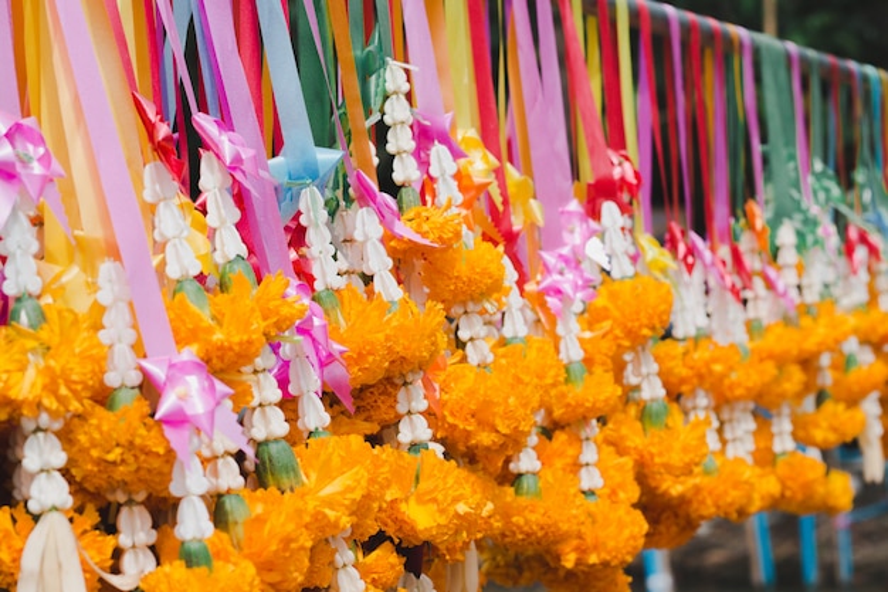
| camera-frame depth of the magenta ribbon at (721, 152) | 2.2 meters |
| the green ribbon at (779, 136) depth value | 2.3 meters |
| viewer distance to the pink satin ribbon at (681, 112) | 2.1 meters |
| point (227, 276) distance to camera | 1.4 meters |
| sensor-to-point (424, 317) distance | 1.5 meters |
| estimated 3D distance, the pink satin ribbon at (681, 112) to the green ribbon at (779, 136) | 0.2 meters |
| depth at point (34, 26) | 1.4 meters |
